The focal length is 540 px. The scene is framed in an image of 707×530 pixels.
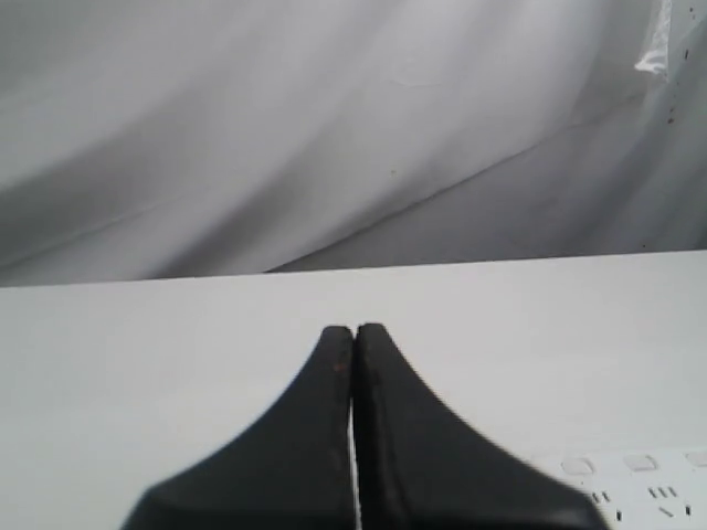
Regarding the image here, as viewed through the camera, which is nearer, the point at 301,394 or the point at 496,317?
the point at 301,394

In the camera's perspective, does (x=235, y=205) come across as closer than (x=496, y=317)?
No

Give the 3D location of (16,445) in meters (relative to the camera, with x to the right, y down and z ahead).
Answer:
(-0.261, 0.160, 0.427)

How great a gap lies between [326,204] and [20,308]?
0.484 m

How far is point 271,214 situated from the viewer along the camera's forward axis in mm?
942

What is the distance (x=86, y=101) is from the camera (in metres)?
0.827

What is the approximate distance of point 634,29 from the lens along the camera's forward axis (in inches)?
36.16

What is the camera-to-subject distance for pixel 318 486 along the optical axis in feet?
0.194

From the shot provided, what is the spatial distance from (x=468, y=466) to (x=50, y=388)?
1.739 ft

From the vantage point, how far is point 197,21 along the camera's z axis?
2.666ft

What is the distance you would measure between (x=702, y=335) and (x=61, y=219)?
89.7 cm

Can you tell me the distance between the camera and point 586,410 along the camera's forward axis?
1.448ft

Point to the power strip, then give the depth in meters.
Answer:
(641, 486), 0.327 meters

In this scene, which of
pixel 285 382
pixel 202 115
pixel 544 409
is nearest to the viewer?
pixel 544 409

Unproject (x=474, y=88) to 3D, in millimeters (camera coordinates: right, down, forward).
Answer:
(207, -255, 917)

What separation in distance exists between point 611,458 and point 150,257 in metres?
0.787

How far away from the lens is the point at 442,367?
1.665ft

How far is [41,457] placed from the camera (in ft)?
1.361
